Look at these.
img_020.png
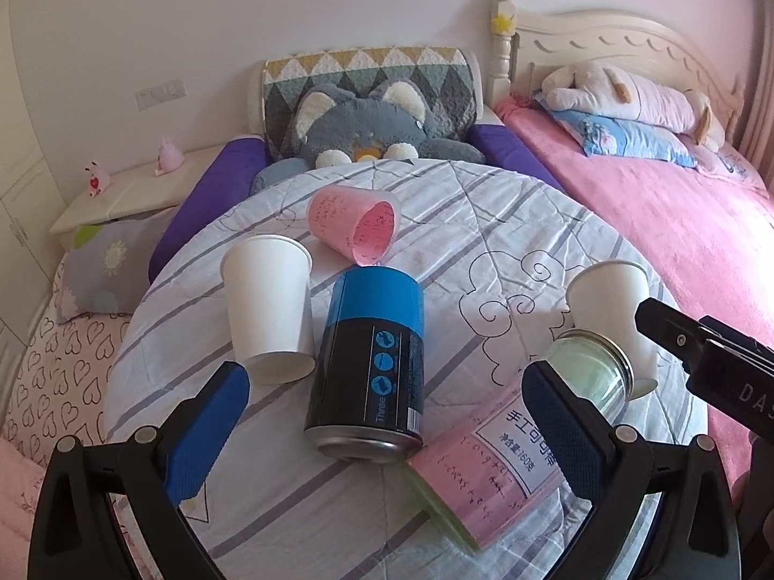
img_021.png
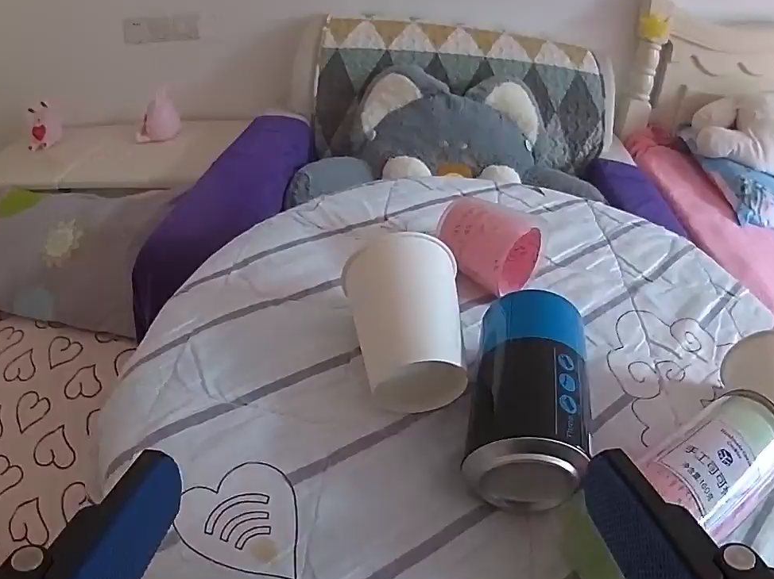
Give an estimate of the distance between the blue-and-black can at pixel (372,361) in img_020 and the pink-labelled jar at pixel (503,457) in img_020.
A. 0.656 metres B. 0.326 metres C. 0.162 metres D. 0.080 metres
D
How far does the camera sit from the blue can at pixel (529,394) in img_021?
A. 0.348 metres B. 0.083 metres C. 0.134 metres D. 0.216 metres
D
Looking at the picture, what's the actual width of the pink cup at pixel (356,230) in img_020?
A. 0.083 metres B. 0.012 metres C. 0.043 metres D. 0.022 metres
A
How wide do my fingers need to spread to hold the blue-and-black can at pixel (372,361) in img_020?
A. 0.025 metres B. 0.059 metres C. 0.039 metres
B
